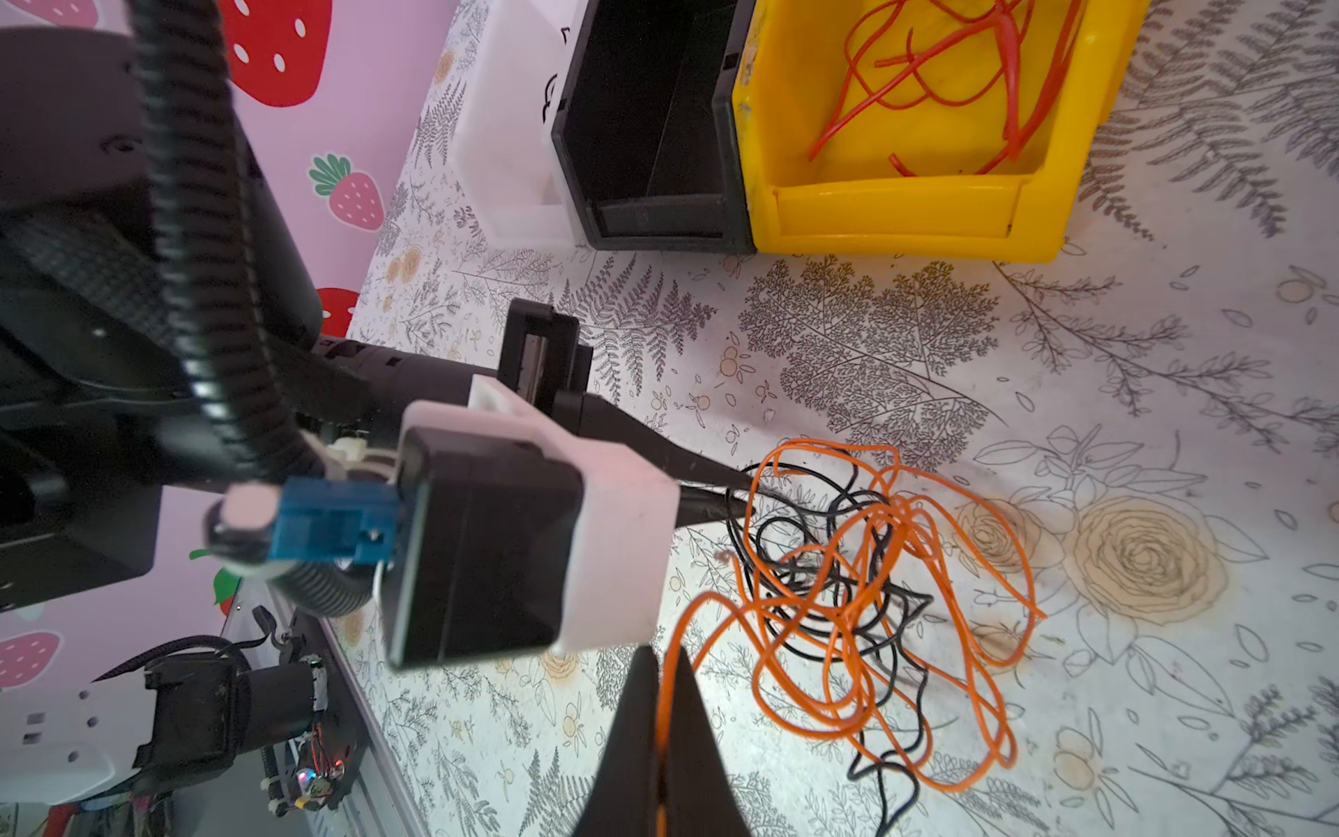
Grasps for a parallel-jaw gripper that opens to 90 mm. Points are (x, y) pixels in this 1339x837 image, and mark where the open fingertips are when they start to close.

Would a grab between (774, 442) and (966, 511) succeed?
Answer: No

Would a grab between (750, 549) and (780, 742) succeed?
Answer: Yes

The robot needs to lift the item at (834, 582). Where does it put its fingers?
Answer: [[724, 555], [907, 667]]

